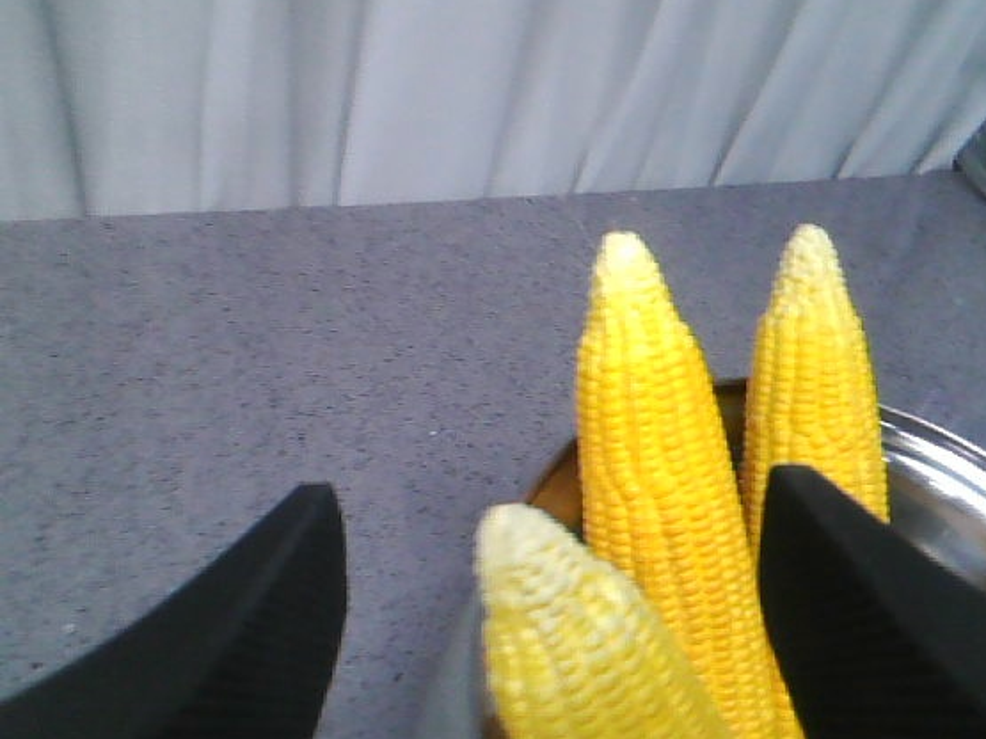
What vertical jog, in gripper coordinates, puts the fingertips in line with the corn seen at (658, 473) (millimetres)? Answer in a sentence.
The TCP, moving up or down in the gripper's own frame to center on the corn seen at (658, 473), needs to go 66 mm down.

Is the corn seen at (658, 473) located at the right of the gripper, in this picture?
yes

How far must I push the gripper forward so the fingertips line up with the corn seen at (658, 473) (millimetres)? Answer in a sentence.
Only counting the approach direction, the corn seen at (658, 473) is forward of the fingertip plane by 120 mm.

